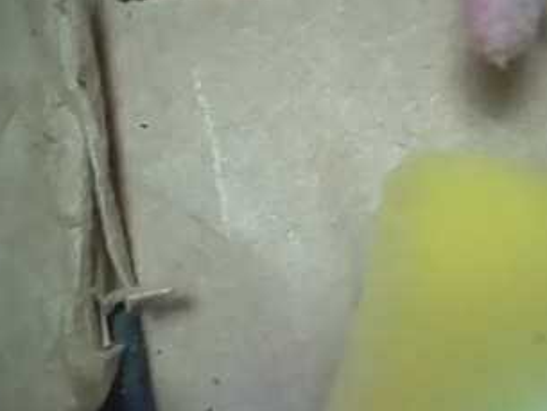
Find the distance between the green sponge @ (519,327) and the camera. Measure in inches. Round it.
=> Depth: 3in.
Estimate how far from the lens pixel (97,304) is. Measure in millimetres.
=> The depth is 80mm.
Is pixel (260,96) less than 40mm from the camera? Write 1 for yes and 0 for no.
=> 0
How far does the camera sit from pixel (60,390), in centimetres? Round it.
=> It's roughly 8cm from the lens.
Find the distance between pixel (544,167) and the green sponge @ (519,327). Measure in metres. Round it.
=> It's about 0.02m.
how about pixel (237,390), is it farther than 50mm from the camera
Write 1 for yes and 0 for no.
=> 1
